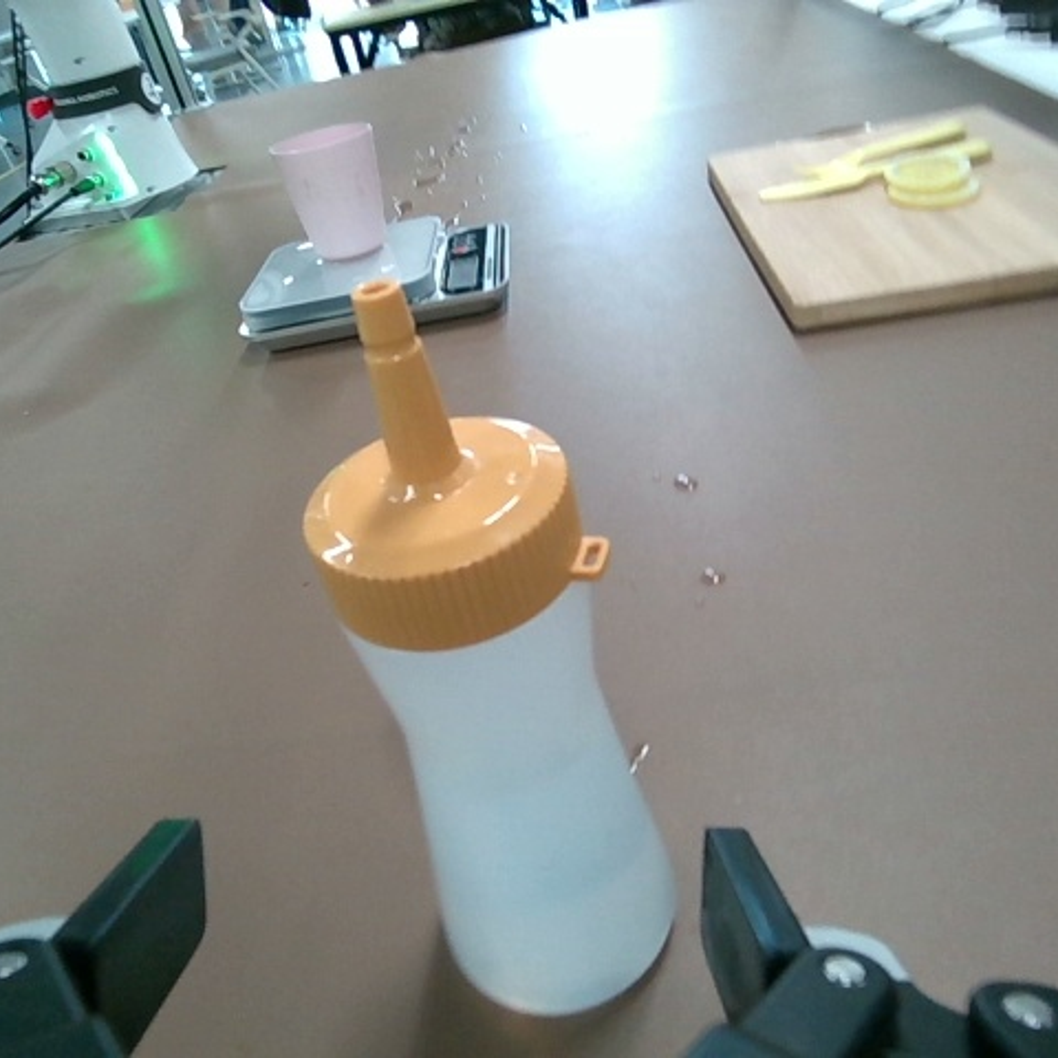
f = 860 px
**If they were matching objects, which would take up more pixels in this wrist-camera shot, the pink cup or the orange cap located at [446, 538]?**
the orange cap

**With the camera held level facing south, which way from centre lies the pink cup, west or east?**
east

